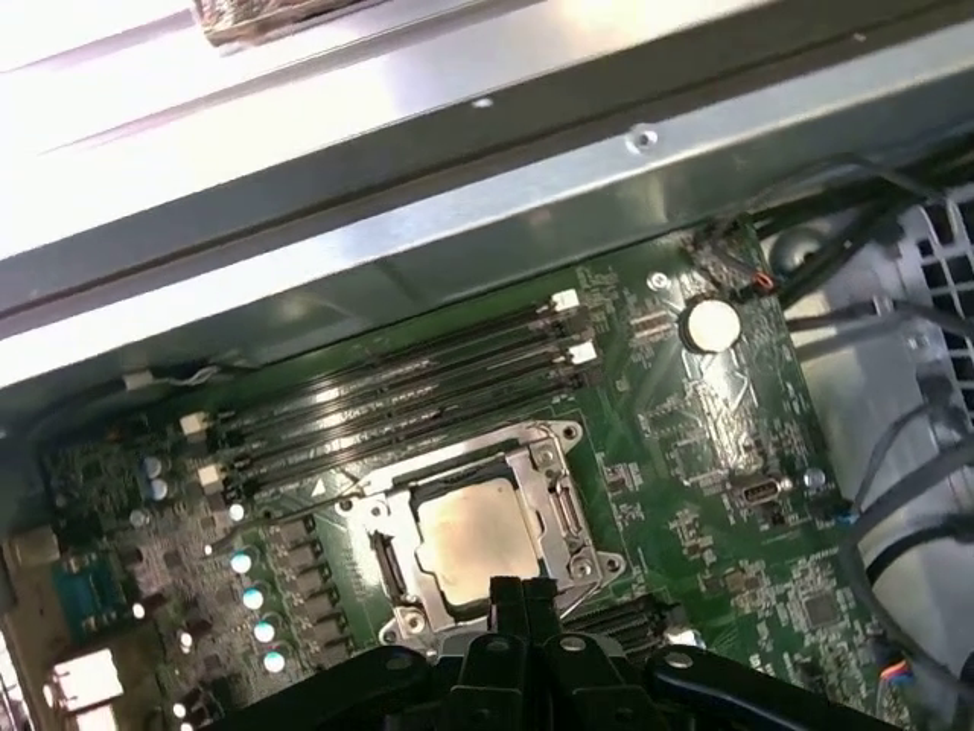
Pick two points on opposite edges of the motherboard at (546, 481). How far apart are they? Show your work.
Physical size ≈ 31.3 cm
Opposite edges: (47, 486), (832, 479)
Size in the image = sqrt((832 - 47)^2 + (486 - 479)^2) = 785 px
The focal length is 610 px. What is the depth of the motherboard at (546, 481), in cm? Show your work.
Depth = focal length * physical size / size in the image = 610 * 31.3 / 785 = 24.3 cm
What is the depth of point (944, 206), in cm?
22.4
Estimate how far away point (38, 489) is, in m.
0.232
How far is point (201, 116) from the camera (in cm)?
26.5
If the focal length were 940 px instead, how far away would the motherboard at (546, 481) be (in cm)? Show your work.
Depth = focal length * physical size / size in the image = 940 * 31.3 / 785 = 37.5 cm
